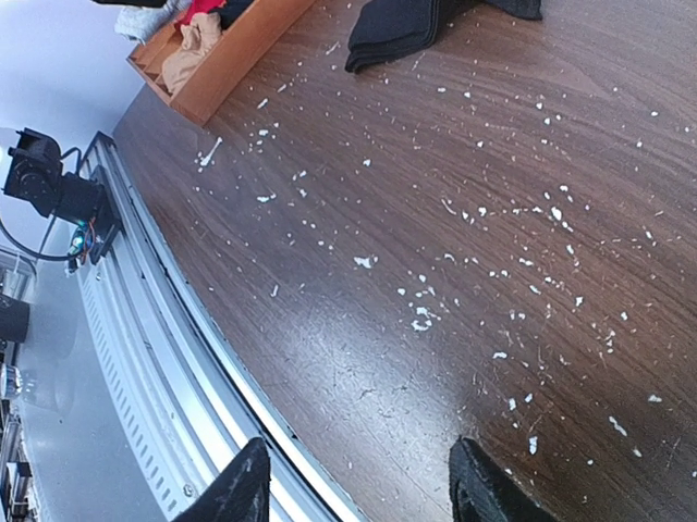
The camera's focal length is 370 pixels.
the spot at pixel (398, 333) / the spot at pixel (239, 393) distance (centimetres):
12.4
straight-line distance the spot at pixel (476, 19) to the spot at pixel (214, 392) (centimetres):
33.4
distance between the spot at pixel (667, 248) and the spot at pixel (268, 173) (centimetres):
26.5
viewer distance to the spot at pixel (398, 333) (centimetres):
19.0
